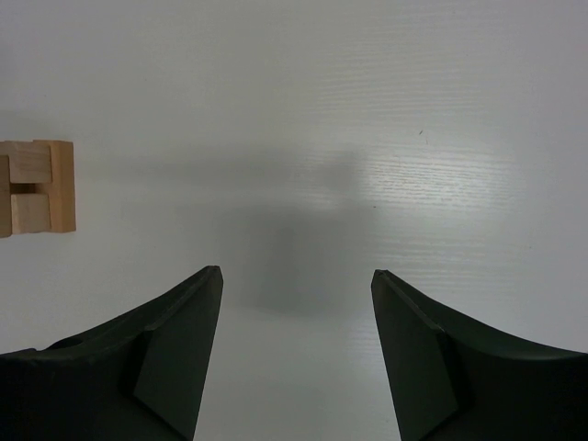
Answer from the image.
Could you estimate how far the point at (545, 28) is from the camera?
24.4 centimetres
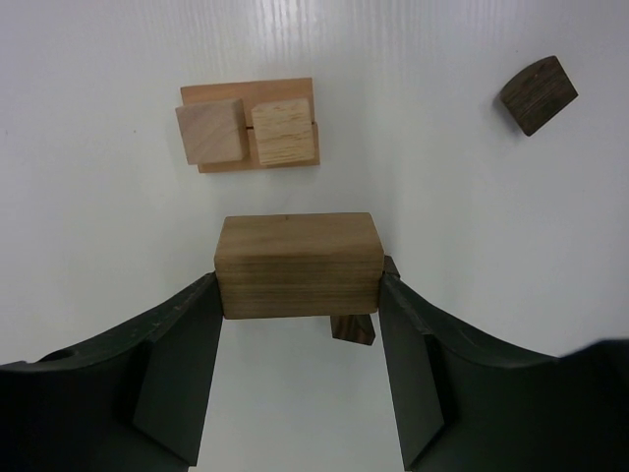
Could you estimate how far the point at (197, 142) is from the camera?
19.8 centimetres
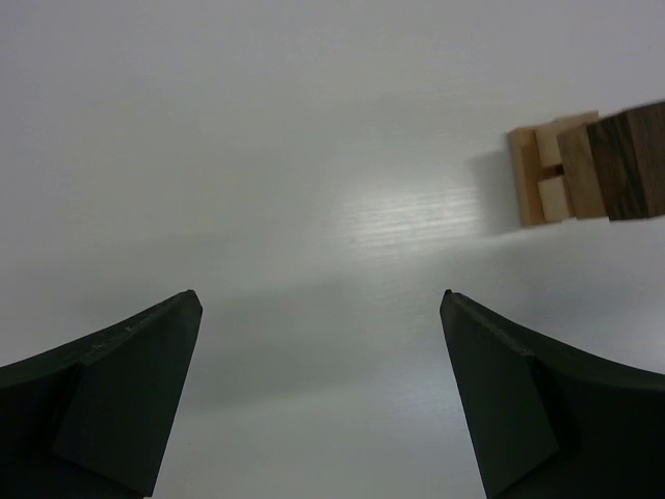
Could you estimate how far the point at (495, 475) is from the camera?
10.0 centimetres
